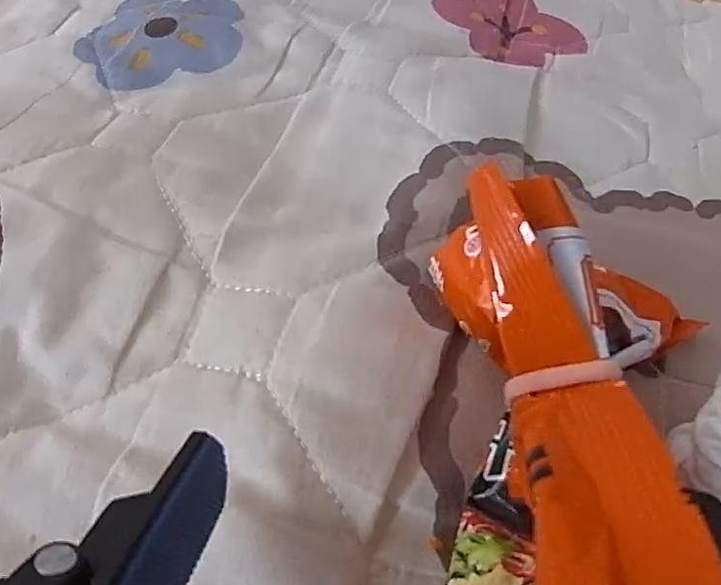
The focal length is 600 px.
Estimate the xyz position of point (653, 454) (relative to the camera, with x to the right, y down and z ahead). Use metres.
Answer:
(0.045, 0.026, 0.083)

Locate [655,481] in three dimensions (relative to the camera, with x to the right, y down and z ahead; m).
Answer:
(0.043, 0.028, 0.078)

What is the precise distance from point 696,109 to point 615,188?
0.329ft

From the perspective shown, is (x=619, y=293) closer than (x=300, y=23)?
Yes

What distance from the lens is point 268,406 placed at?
0.491 ft

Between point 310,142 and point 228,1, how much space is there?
117mm

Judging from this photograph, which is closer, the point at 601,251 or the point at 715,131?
the point at 601,251

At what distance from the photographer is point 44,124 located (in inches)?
8.02

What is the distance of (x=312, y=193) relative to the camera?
0.637 ft

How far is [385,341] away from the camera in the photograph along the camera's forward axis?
6.38 inches

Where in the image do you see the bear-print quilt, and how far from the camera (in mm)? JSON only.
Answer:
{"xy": [236, 225], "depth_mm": 184}

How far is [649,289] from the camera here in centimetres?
17.0

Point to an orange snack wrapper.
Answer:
(556,401)

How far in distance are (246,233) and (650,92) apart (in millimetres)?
212

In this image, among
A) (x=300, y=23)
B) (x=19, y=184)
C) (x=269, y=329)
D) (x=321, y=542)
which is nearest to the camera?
(x=321, y=542)

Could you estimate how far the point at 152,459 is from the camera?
5.50 inches

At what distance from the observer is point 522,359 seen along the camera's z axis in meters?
0.125

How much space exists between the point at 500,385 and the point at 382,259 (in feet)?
0.168

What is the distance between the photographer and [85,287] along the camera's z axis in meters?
0.166
